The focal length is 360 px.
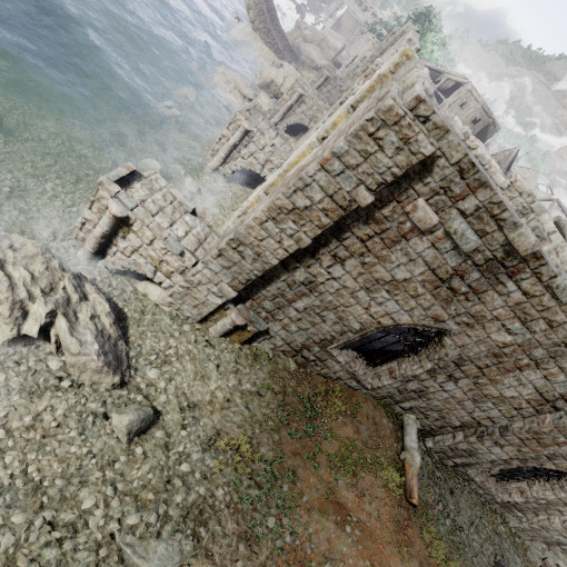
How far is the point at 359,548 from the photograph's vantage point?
27.5 feet

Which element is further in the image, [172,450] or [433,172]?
[172,450]

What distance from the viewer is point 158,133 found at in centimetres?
1807

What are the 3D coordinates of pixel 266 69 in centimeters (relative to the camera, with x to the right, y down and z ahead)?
(-144, -1817, 2957)

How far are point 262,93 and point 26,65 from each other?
53.2 ft

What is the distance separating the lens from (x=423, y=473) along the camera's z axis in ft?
36.1

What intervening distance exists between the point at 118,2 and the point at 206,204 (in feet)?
60.7

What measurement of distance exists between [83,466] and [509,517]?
1536 centimetres

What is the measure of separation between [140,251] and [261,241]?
402 cm

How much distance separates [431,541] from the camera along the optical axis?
9.51m

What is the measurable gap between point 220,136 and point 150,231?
9.51 meters

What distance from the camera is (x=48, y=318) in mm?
8516

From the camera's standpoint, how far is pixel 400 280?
8.71 metres

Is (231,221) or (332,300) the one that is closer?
(332,300)

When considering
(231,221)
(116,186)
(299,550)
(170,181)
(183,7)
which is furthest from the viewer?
(183,7)

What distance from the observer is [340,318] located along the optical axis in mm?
9987

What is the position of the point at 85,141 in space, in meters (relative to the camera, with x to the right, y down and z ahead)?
(-8.27, -5.94, 14.72)

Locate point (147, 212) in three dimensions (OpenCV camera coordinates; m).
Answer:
(-3.77, -1.97, 9.83)

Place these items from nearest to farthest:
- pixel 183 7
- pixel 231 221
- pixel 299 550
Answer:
pixel 299 550 → pixel 231 221 → pixel 183 7

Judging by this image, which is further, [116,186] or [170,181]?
[170,181]

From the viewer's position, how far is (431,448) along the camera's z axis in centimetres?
1219

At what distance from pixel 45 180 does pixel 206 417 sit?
9841 mm

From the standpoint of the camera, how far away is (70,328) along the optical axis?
8.58 metres
